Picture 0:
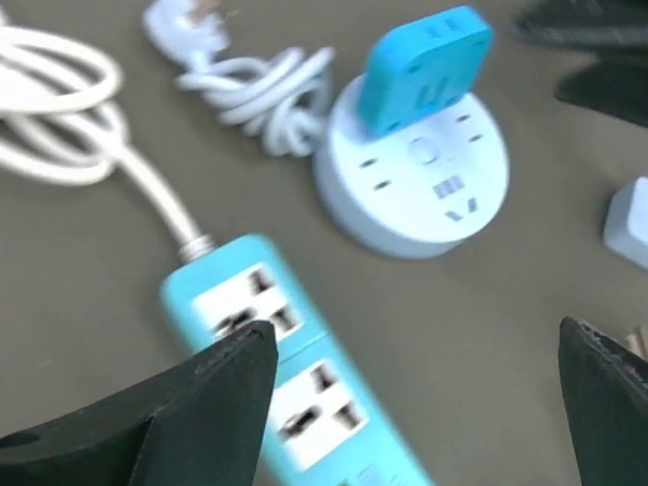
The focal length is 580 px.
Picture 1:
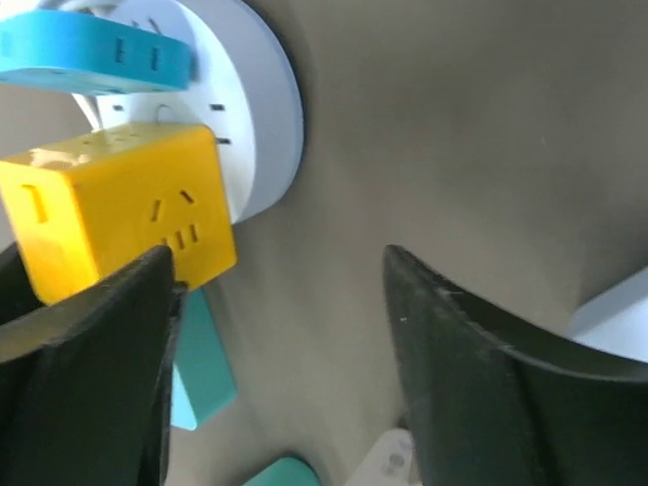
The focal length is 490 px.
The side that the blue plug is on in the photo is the left.
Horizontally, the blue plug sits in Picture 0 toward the right.
